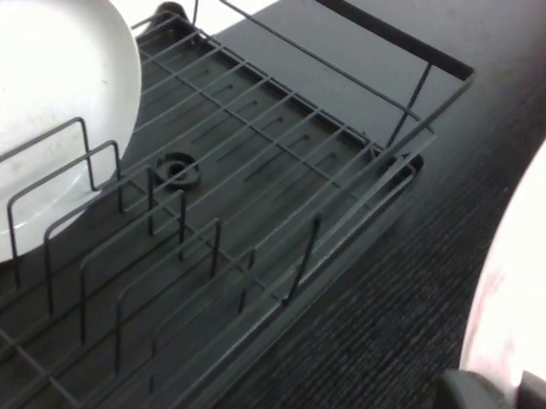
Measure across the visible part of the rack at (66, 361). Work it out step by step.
Physical size: about 21.6 cm
Edges: (55, 128), (271, 344)
Size in the image = sqrt((271 - 55)^2 + (344 - 128)^2) = 305 px
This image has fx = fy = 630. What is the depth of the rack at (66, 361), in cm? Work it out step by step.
Distance = focal length * physical size / size in the image = 630 * 21.6 / 305 = 44.6 cm
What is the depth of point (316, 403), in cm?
43.6
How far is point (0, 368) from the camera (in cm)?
41.4
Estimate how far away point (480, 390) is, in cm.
10.1
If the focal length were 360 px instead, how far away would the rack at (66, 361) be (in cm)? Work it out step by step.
Distance = focal length * physical size / size in the image = 360 * 21.6 / 305 = 25.5 cm
